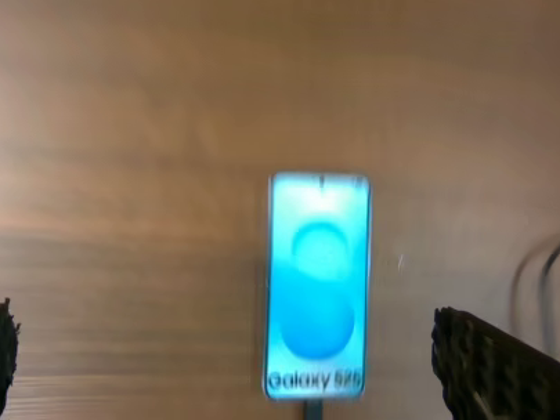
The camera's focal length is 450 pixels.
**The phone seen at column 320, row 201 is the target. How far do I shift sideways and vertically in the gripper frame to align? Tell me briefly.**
It's 2.3 inches right and 3.0 inches down.

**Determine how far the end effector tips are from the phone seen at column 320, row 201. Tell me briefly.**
Approximately 8.4 inches.

